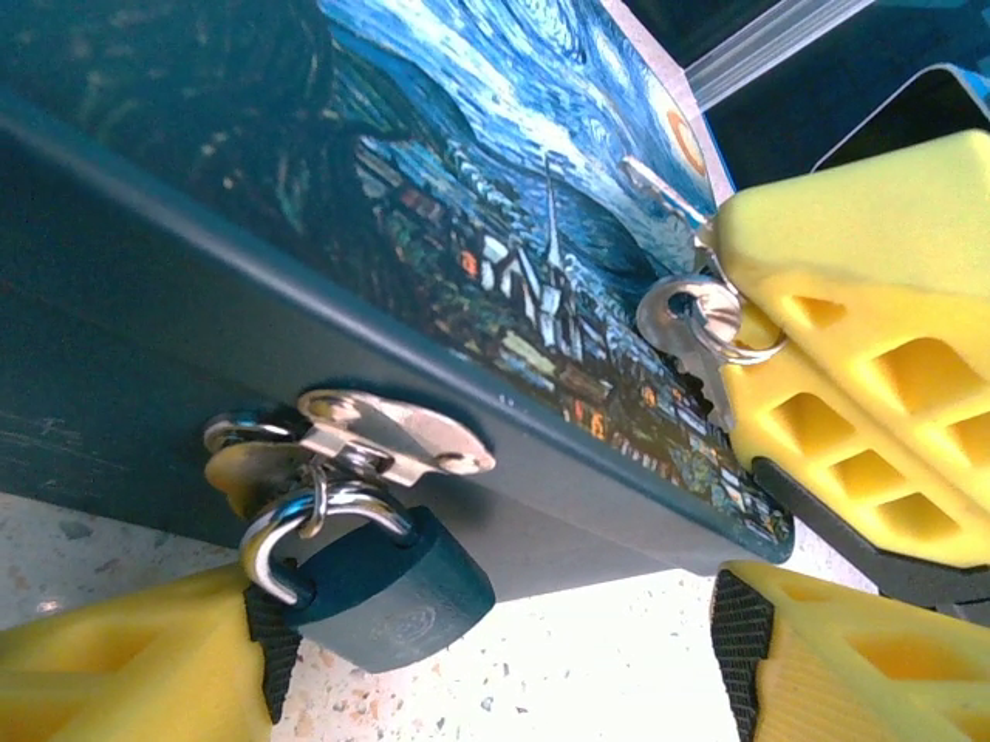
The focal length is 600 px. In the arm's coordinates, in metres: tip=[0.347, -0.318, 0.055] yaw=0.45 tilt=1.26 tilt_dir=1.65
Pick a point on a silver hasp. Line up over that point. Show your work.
Silver hasp: at (379, 441)
Where the gripper would land: (503, 591)
Error right in the image ~ -0.041 m
Error up in the image ~ 0.002 m
Image right, in the arm's axes = (cos(yaw), sin(yaw)) = (cos(0.45), sin(0.45)) = (0.900, 0.435)
Image up, in the arm's axes = (-sin(yaw), cos(yaw)) = (-0.435, 0.900)
Move = error right * image right + error up * image up = -0.041 * (0.900, 0.435) + 0.002 * (-0.435, 0.900) = (-0.038, -0.016) m
New position = tip + move = (0.347, -0.318) + (-0.038, -0.016) = (0.309, -0.334) m
Length of the move = sqrt((-0.038)**2 + (-0.016)**2) = 0.041 m
Lined up before the move (within 0.02 m)? 0.041 >= 0.02, so no
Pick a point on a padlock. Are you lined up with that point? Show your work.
Padlock: at (379, 595)
Where the gripper would land: (503, 591)
Error right in the image ~ -0.024 m
Error up in the image ~ -0.006 m
Image right, in the arm's axes = (cos(yaw), sin(yaw)) = (cos(0.45), sin(0.45)) = (0.900, 0.435)
Image up, in the arm's axes = (-sin(yaw), cos(yaw)) = (-0.435, 0.900)
Move = error right * image right + error up * image up = -0.024 * (0.900, 0.435) + (-0.006) * (-0.435, 0.900) = (-0.019, -0.016) m
New position = tip + move = (0.347, -0.318) + (-0.019, -0.016) = (0.328, -0.334) m
Length of the move = sqrt((-0.019)**2 + (-0.016)**2) = 0.025 m
Lined up (within 0.02 m)? 0.025 >= 0.02, so no
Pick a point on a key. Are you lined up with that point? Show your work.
Key: at (689, 317)
Where the gripper would land: (503, 591)
Error right in the image ~ -0.004 m
Error up in the image ~ 0.030 m
Image right, in the arm's axes = (cos(yaw), sin(yaw)) = (cos(0.45), sin(0.45)) = (0.900, 0.435)
Image up, in the arm's axes = (-sin(yaw), cos(yaw)) = (-0.435, 0.900)
Move = error right * image right + error up * image up = -0.004 * (0.900, 0.435) + 0.030 * (-0.435, 0.900) = (-0.017, 0.025) m
New position = tip + move = (0.347, -0.318) + (-0.017, 0.025) = (0.330, -0.293) m
Length of the move = sqrt((-0.017)**2 + 0.025**2) = 0.030 m
Lined up (within 0.02 m)? 0.030 >= 0.02, so no
